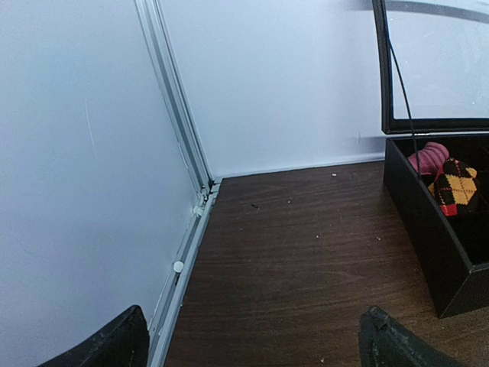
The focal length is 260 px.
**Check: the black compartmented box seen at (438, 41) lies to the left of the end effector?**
No

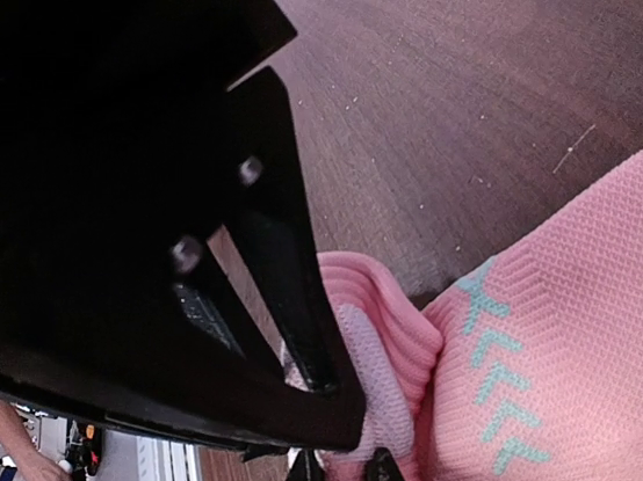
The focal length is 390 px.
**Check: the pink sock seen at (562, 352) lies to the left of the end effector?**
No

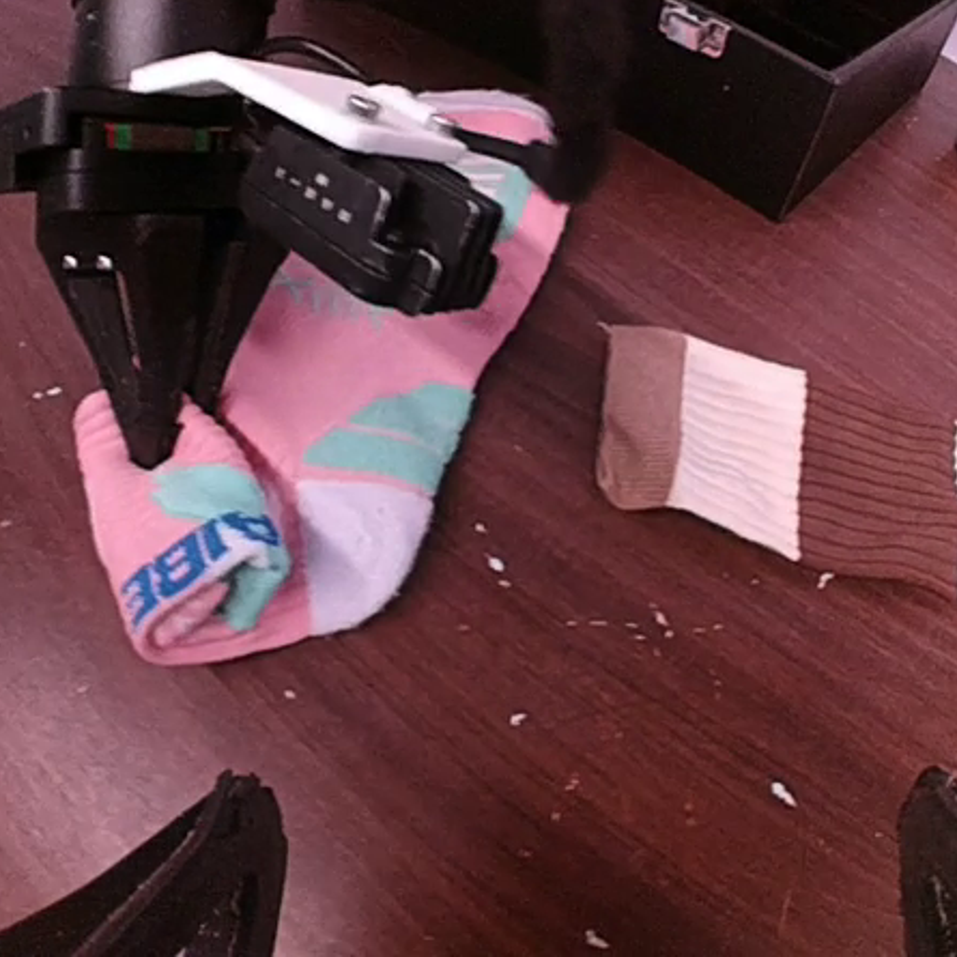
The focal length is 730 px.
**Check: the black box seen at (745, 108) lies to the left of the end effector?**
No

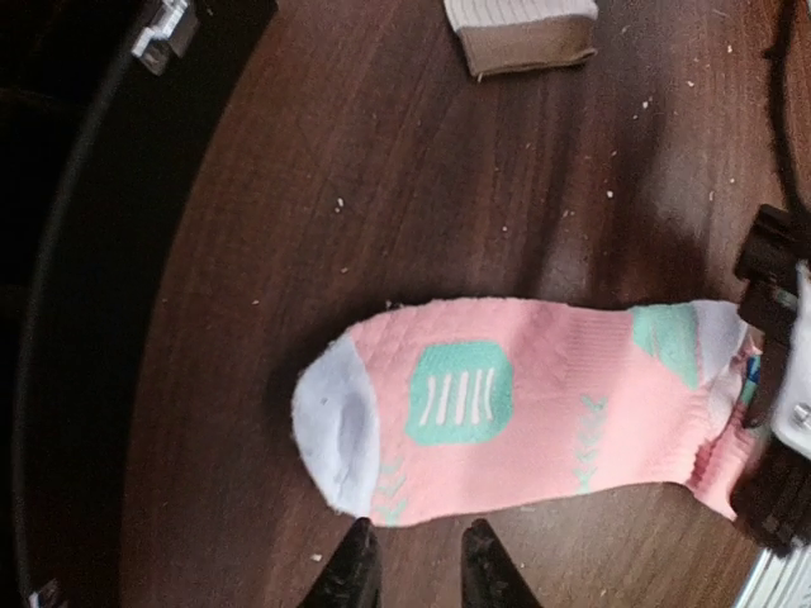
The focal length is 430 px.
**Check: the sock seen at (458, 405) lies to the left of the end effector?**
No

